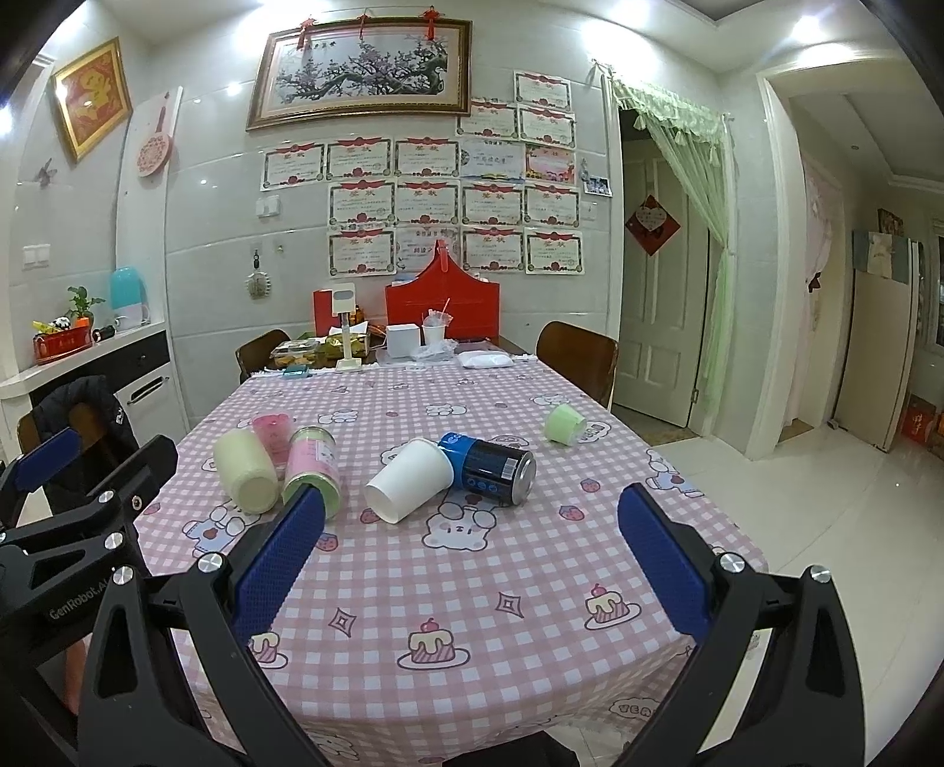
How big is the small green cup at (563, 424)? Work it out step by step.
Physical size: about 5.8 cm
Opposite edges: (548, 414), (579, 436)
Size in the image = sqrt((579 - 548)^2 + (436 - 414)^2) = 38 px
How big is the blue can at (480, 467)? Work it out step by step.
Physical size: about 9.9 cm
Opposite edges: (450, 460), (532, 481)
Size in the image = sqrt((532 - 450)^2 + (481 - 460)^2) = 85 px
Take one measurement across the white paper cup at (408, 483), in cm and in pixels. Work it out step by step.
Physical size: about 5.9 cm
Opposite edges: (392, 460), (422, 503)
Size in the image = sqrt((422 - 392)^2 + (503 - 460)^2) = 52 px
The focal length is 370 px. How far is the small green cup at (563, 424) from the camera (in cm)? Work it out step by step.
Depth = focal length * physical size / size in the image = 370 * 5.8 / 38 = 56.5 cm
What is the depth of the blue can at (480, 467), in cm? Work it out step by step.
Depth = focal length * physical size / size in the image = 370 * 9.9 / 85 = 43.1 cm
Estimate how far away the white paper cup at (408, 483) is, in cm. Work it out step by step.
Depth = focal length * physical size / size in the image = 370 * 5.9 / 52 = 42.0 cm
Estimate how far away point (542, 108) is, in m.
1.291
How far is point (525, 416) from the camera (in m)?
0.663
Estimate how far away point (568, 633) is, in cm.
23.8
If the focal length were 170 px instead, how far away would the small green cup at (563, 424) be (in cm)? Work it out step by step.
Depth = focal length * physical size / size in the image = 170 * 5.8 / 38 = 25.9 cm
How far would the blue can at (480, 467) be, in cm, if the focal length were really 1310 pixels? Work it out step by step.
Depth = focal length * physical size / size in the image = 1310 * 9.9 / 85 = 152.6 cm
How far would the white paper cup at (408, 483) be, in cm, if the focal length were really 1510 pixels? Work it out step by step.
Depth = focal length * physical size / size in the image = 1510 * 5.9 / 52 = 171.3 cm
